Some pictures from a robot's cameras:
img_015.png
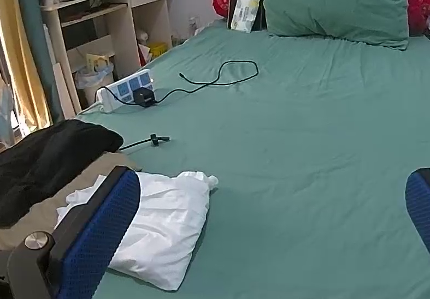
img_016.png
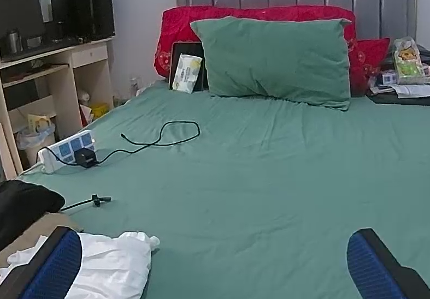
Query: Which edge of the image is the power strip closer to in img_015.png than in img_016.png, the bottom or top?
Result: top
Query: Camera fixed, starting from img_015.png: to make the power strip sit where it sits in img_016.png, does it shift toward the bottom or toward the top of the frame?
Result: toward the bottom
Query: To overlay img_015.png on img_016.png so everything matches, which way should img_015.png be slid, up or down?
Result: down
